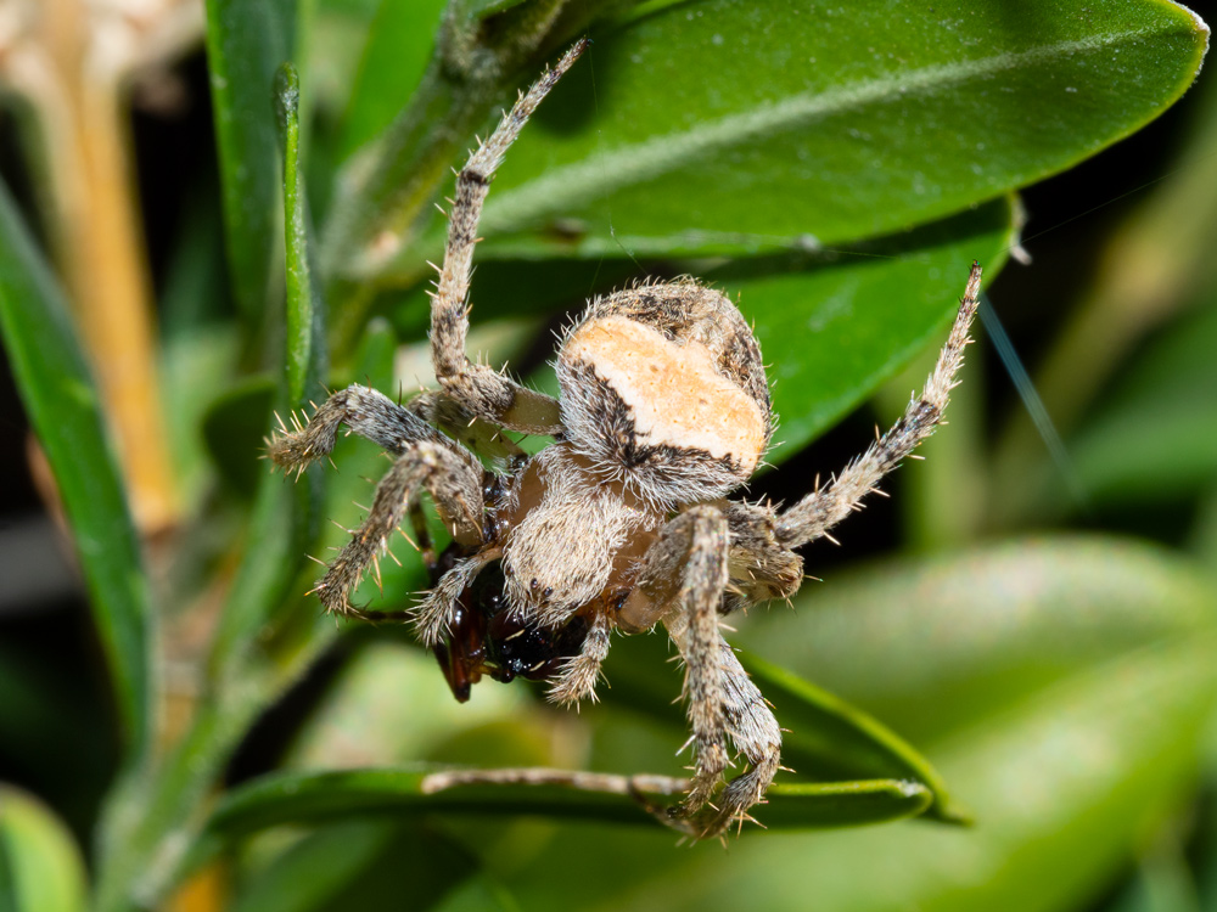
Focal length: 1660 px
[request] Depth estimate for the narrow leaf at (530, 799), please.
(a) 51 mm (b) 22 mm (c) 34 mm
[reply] c
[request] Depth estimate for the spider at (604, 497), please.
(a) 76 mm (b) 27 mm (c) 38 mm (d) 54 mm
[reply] c
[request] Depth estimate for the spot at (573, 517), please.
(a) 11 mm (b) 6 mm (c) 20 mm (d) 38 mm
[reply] d
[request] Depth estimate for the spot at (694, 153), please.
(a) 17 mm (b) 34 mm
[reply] b
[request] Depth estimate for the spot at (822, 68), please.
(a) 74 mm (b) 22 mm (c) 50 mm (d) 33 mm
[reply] d
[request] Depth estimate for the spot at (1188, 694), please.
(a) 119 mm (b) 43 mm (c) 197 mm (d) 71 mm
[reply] b
